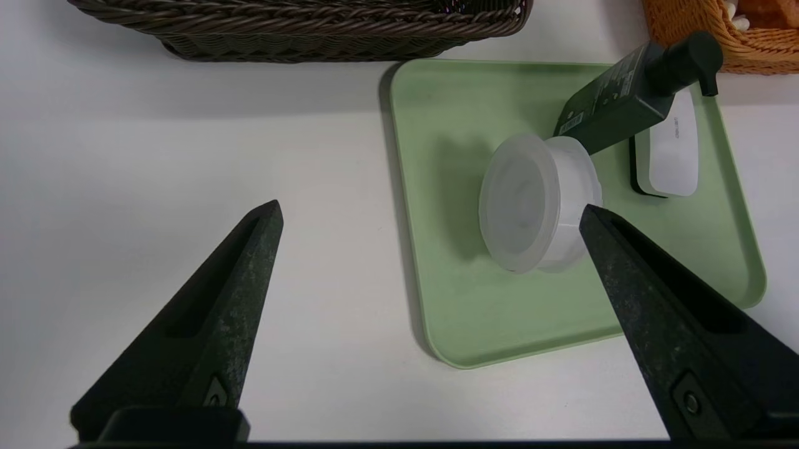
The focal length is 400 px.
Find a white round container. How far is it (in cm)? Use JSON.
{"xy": [539, 189], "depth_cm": 27.9}
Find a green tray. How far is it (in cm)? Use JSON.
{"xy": [500, 315], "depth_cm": 34.2}
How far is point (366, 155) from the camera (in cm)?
34.1
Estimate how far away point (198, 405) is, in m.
0.07
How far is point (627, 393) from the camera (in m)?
0.36
